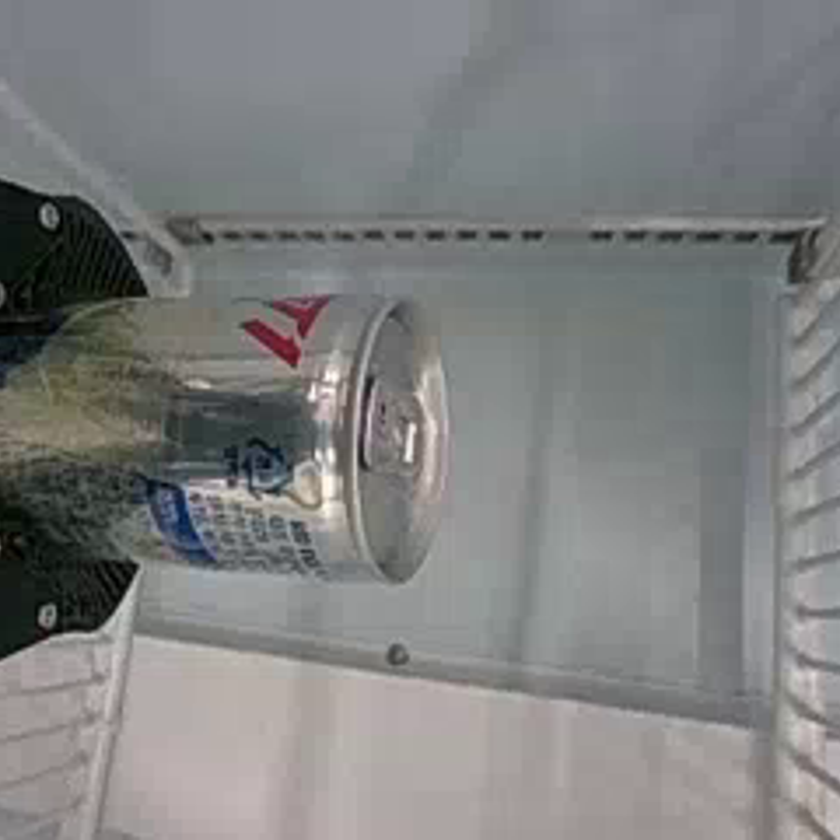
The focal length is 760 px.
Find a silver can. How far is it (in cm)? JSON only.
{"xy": [208, 439], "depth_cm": 13.0}
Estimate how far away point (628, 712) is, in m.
0.292
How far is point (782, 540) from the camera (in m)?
0.277
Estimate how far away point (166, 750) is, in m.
0.333
